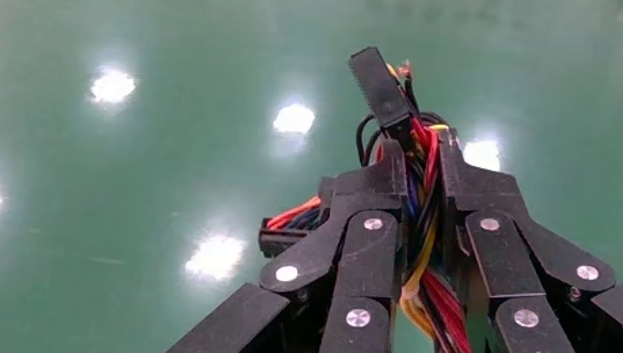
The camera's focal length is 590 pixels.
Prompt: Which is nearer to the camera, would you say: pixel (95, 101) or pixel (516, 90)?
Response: pixel (95, 101)

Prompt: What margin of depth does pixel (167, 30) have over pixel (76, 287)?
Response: ~1.23 metres

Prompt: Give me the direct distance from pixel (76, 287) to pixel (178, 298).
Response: ~0.26 metres

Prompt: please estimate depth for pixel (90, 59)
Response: ~2.56 metres

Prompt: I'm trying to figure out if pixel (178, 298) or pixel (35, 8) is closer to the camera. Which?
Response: pixel (178, 298)

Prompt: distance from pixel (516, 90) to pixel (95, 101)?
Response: ~1.88 metres

